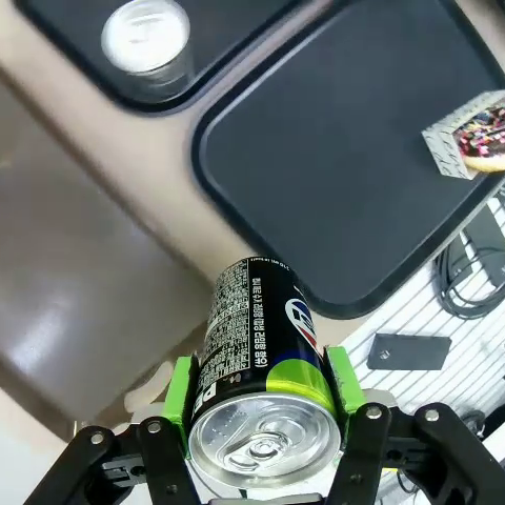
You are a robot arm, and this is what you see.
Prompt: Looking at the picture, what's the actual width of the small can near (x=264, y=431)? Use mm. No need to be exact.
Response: Looks like 46 mm.

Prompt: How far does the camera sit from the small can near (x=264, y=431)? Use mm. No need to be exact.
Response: Depth: 116 mm.

